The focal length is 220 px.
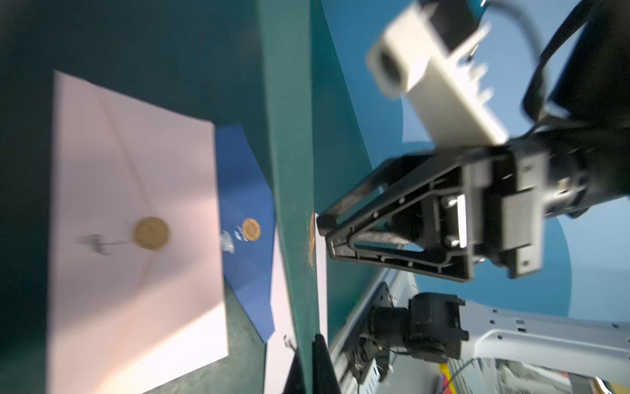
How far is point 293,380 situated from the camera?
0.225ft

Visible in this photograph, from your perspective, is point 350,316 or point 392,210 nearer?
point 392,210

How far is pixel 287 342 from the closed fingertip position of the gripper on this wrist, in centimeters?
19.2

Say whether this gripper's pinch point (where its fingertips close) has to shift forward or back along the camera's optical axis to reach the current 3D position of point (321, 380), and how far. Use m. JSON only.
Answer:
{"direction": "back", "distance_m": 0.027}

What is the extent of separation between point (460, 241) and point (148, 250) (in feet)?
0.709

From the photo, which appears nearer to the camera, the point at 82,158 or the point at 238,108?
the point at 82,158

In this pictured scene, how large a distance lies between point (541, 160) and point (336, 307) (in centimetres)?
30.3

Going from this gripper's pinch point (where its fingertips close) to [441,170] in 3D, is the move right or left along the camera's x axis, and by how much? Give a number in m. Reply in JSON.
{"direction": "right", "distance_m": 0.066}

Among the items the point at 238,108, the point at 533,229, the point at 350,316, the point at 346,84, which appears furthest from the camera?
the point at 346,84

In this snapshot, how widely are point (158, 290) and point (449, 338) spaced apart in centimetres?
35.7

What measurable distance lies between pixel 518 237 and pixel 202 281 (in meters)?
0.226

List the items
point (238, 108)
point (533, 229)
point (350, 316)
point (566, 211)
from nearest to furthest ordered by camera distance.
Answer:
point (533, 229) < point (566, 211) < point (238, 108) < point (350, 316)

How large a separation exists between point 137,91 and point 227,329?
21.4cm

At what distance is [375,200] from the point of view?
12.8cm

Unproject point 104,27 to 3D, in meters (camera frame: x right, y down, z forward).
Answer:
(-0.167, -0.143, 0.180)

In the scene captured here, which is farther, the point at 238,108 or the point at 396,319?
the point at 396,319

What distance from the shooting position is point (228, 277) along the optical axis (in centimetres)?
22.1

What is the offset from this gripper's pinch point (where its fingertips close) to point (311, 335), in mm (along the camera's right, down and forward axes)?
(0, -6, -8)

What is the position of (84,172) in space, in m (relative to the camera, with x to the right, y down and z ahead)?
(-0.159, -0.028, 0.155)

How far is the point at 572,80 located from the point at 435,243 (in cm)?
11.8

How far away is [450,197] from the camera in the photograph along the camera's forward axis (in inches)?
4.44

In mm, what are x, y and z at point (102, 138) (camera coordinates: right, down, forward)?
(-156, -54, 166)

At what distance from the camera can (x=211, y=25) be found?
26.1 cm

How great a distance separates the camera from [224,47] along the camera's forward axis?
0.886 ft

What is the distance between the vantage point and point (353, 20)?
0.512 meters

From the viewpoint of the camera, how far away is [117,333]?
0.153 m

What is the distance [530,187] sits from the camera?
0.102 meters
